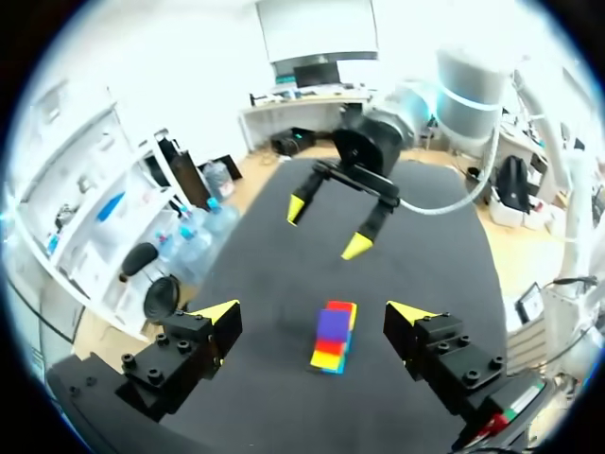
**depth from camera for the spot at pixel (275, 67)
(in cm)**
237.7

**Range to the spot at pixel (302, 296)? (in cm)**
36.6

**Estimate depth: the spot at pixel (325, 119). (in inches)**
107.1

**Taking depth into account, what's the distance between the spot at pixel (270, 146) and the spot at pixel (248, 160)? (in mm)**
467

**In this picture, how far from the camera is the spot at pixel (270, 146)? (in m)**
2.769

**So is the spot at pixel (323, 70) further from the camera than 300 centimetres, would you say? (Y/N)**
N

